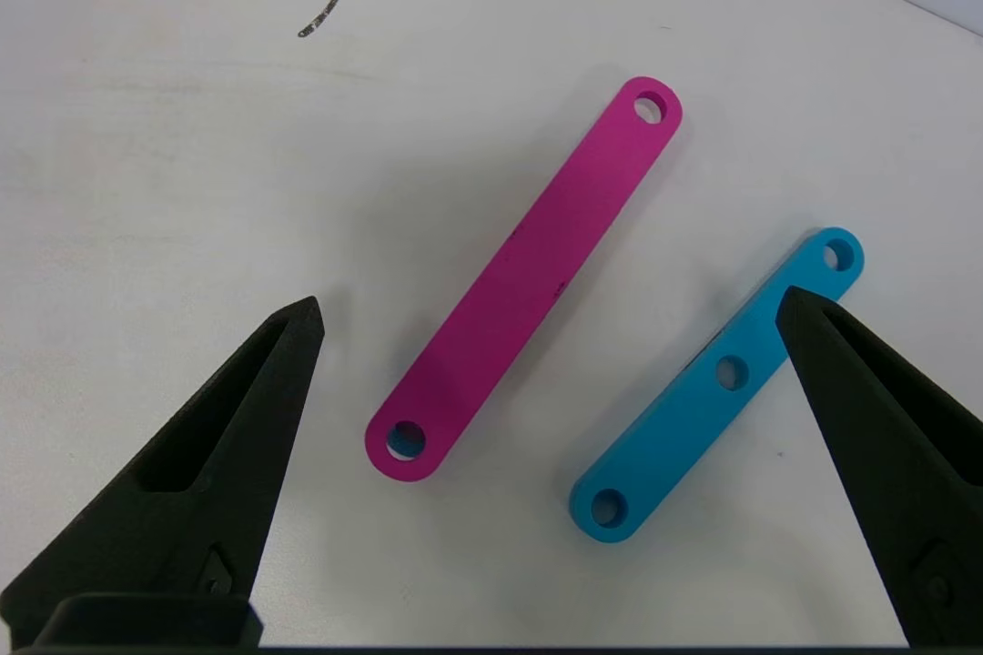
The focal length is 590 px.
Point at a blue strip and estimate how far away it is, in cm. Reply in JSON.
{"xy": [668, 438], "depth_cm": 15.6}
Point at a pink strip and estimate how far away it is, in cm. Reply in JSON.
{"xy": [458, 369], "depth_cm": 14.6}
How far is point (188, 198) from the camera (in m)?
0.15
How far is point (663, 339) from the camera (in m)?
0.17
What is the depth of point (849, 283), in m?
0.17
